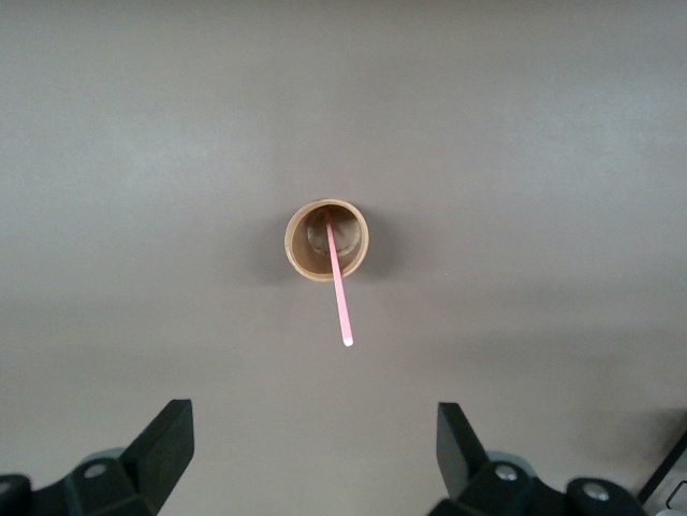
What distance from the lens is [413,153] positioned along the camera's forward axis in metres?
0.51

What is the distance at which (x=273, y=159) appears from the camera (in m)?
0.52

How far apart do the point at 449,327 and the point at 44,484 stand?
2.018 ft

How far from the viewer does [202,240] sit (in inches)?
20.99

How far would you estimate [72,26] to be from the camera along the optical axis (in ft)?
1.64

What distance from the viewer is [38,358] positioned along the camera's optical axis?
564 millimetres

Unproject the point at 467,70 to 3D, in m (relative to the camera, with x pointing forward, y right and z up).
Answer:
(0.494, 0.145, 0.226)

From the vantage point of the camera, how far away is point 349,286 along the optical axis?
1.758ft

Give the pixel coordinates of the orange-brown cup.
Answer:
(325, 240)

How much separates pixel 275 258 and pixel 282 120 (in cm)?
17.1

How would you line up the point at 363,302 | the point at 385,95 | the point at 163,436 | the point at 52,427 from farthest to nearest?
the point at 52,427 → the point at 363,302 → the point at 385,95 → the point at 163,436

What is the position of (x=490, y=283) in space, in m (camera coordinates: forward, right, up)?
(0.530, 0.184, -0.030)

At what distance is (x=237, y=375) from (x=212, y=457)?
0.423 feet

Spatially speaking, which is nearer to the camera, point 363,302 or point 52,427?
point 363,302

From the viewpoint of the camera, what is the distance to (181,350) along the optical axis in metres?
0.56

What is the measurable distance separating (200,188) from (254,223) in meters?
0.08

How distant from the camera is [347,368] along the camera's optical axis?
1.812ft

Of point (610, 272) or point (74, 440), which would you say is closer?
point (610, 272)

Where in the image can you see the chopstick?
[338,290]
